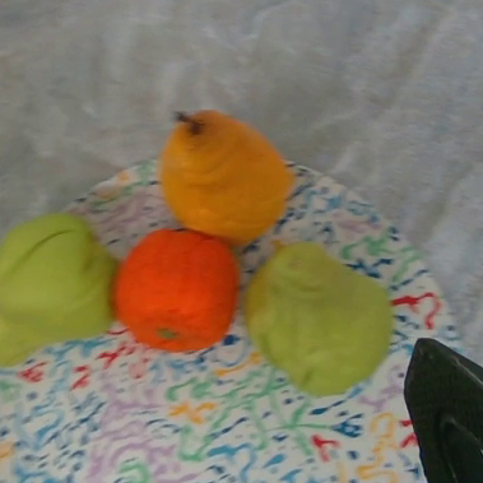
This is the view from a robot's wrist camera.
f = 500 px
fingers to the green apple @ 54,270 how far
Measure in centimeters. A rough figure will do. Answer: 15 centimeters.
With depth held fixed, what translation aligns the gripper with the plate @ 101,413? Measure in centimeters. A rough figure will do. Answer: Left by 4 centimeters and down by 16 centimeters.
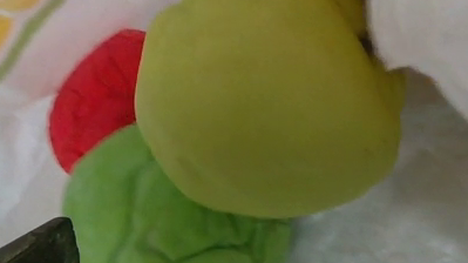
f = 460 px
fingers to the green fruit @ 268,112 how far
Measure in centimeters. A rough figure will do. Answer: 3 centimeters.
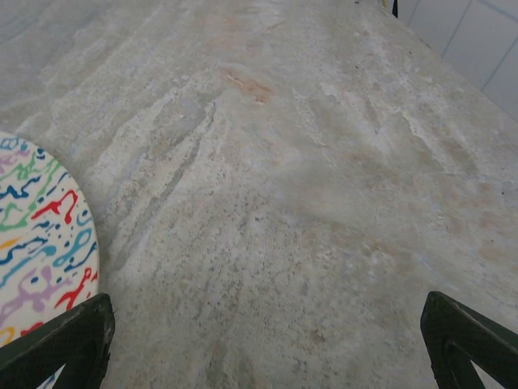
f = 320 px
fingers to the speckled plate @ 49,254 how far
Measure in centimeters. A rough figure will do. Answer: 11 centimeters.
